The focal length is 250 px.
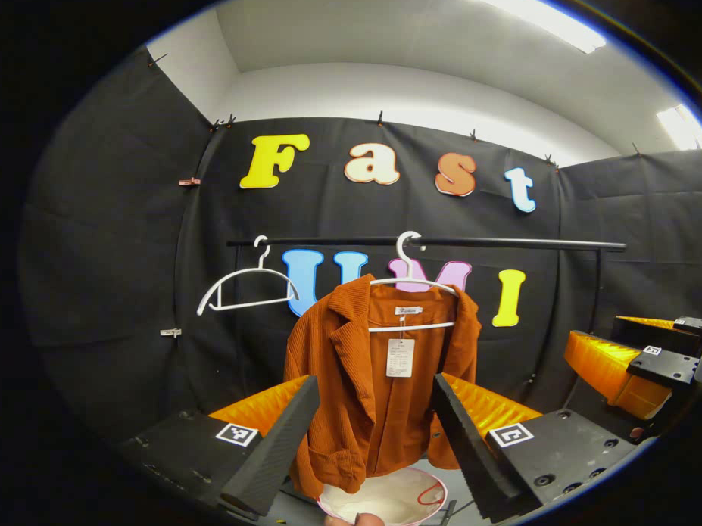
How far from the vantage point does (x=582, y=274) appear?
0.82 meters

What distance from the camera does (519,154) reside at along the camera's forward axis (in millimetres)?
967

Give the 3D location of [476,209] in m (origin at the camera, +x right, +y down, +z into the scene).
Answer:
(0.565, -0.283, 0.969)

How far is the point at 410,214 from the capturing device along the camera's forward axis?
3.227 feet

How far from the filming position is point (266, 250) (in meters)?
0.65

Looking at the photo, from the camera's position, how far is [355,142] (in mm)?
1031

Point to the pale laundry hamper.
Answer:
[385, 501]

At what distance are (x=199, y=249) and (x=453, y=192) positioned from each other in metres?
1.19

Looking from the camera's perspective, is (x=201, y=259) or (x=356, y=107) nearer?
(x=201, y=259)

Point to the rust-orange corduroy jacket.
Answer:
(377, 376)

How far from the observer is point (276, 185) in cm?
100.0

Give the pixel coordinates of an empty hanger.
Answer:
[244, 281]

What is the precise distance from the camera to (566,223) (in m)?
0.90

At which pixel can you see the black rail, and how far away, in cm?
[498, 243], 36.3 cm

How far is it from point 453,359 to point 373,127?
118.2cm

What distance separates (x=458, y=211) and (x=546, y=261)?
21.52 inches

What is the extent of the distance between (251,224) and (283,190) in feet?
0.72

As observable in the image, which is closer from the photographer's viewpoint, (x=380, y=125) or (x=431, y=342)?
(x=431, y=342)

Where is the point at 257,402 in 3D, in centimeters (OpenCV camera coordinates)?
(-5.2, 8.3, 10.2)

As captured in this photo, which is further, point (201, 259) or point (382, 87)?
point (382, 87)

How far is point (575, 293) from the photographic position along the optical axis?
2.761 feet
